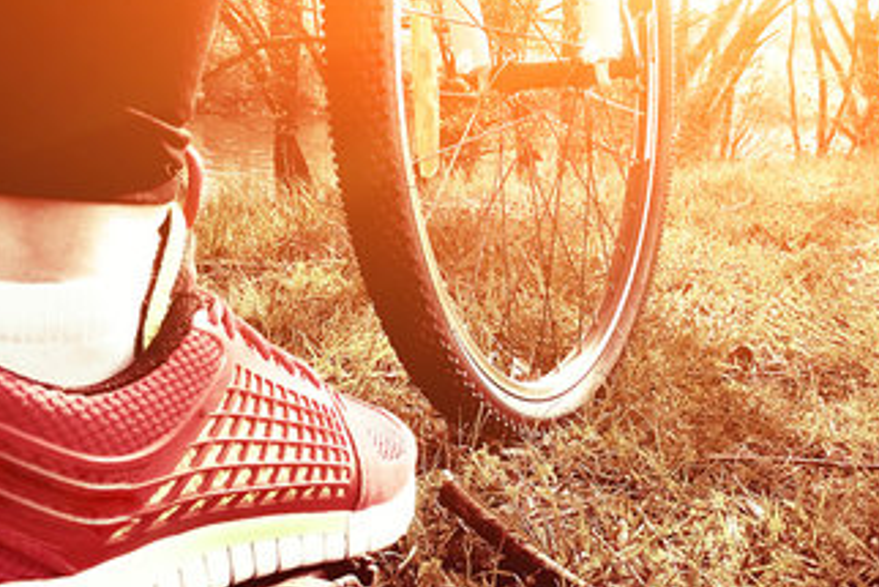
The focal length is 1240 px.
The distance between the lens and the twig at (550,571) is 684mm.
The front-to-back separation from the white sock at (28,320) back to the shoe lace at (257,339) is 115mm.
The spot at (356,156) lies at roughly 709mm from the camera.
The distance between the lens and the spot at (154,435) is 509mm.
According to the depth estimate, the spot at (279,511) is 572mm from the camera.
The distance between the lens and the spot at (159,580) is 514mm.
